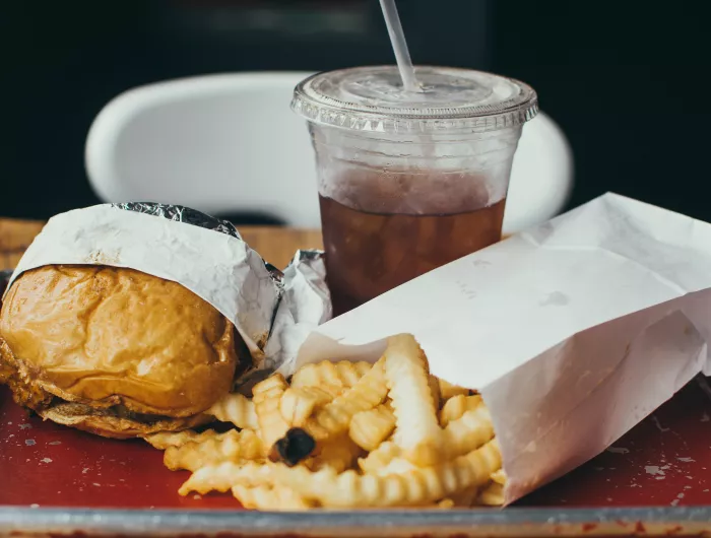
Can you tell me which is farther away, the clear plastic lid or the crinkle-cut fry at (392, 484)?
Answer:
the clear plastic lid
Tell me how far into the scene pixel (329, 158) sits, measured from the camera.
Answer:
around 542mm
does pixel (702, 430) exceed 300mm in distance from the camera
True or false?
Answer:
true
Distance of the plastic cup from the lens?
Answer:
around 522mm
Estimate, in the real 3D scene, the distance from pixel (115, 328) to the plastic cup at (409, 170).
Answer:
around 142mm
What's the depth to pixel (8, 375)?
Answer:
around 477mm
